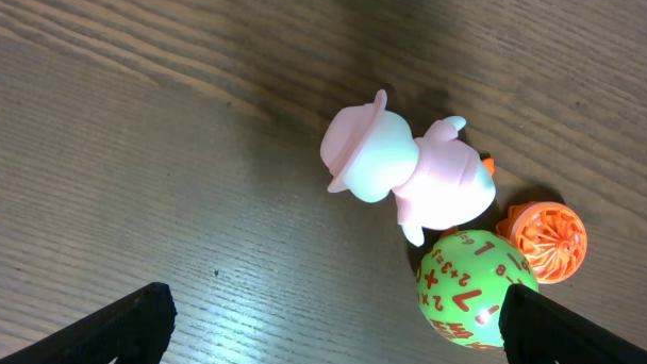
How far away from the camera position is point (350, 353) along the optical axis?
0.231 meters

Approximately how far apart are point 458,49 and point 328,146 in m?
0.120

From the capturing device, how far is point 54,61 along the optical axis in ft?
0.698

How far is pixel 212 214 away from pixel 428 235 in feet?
0.470

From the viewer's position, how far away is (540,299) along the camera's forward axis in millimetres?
81

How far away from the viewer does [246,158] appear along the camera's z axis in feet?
0.731

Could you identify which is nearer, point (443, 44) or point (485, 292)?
point (485, 292)

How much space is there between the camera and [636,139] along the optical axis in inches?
9.64

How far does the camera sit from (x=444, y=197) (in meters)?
0.186

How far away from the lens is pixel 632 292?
24.7cm

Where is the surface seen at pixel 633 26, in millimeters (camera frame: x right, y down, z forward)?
(225, -113, 243)

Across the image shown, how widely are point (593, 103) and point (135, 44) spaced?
31.4cm

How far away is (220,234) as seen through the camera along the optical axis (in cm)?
22.3

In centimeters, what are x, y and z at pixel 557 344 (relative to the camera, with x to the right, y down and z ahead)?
(4.7, 3.2, 6.7)

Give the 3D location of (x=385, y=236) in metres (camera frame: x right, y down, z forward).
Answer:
(0.042, 0.037, 0.231)

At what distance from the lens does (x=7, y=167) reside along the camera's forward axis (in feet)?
0.695

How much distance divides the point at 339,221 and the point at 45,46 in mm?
212

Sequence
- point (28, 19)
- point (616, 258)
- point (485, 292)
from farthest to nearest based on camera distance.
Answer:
point (616, 258), point (28, 19), point (485, 292)

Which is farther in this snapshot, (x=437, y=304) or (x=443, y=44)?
(x=443, y=44)

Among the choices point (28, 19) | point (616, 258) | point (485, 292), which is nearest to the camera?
point (485, 292)

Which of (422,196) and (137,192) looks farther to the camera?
(137,192)

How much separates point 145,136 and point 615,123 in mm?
325
